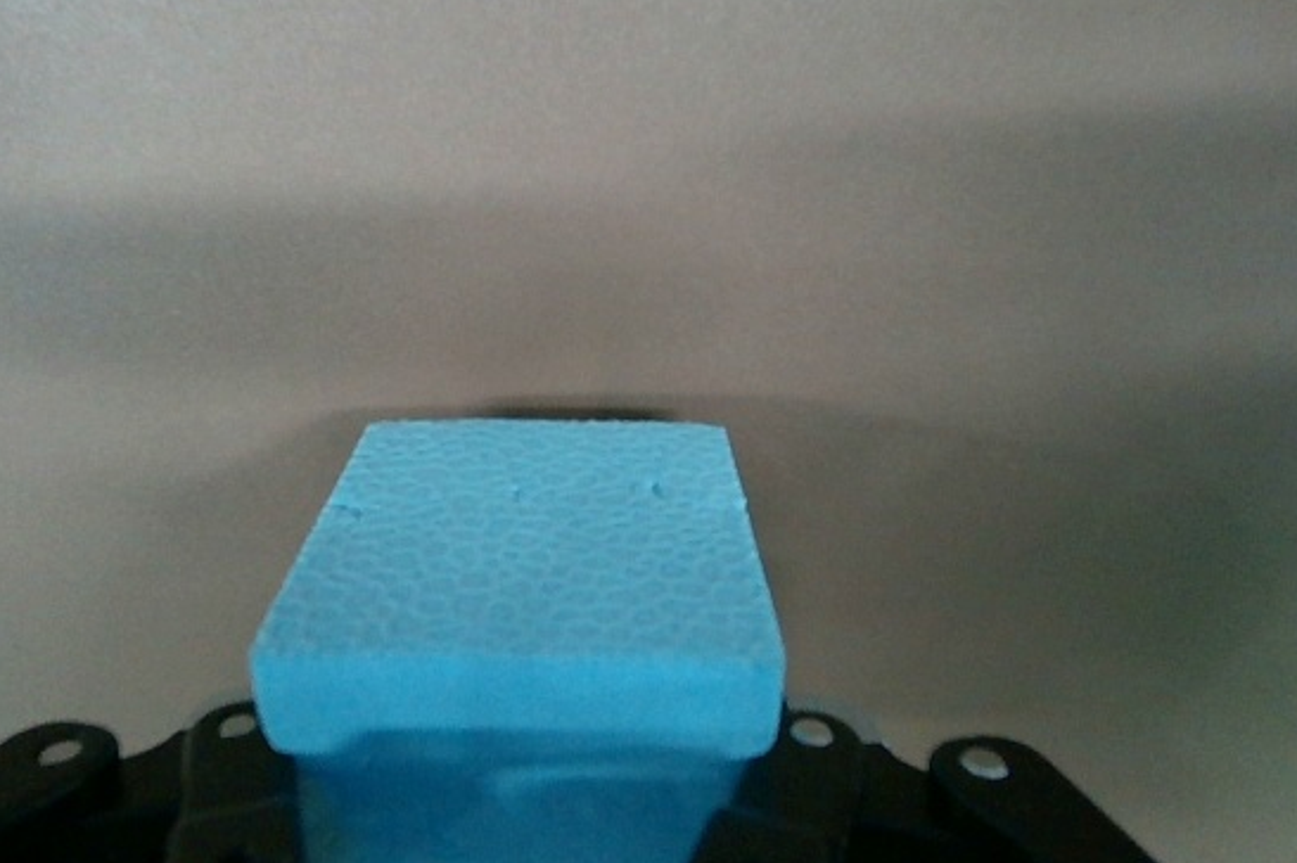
[INFO] the light blue block near [527, 589] grip opening: 5.8 centimeters
[INFO] estimated depth of the light blue block near [527, 589]: 10.9 centimeters
